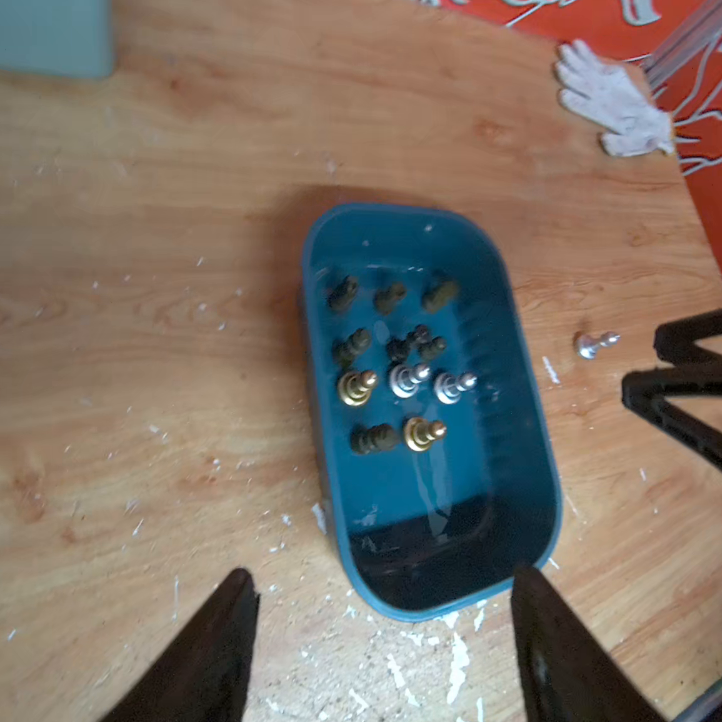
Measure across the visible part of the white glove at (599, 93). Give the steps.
True size ≈ 18.3 cm
Opposite edges: (558, 51), (654, 150)
Size in the image = sqrt((654 - 558)^2 + (150 - 51)^2) = 138 px
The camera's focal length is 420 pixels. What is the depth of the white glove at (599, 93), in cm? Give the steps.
Distance = focal length * true size / size in the image = 420 * 18.3 / 138 = 55.7 cm
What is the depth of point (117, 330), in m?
0.260
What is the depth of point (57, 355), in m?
0.244
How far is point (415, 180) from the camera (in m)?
0.391
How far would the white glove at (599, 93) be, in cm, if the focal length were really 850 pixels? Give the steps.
Distance = focal length * true size / size in the image = 850 * 18.3 / 138 = 112.7 cm
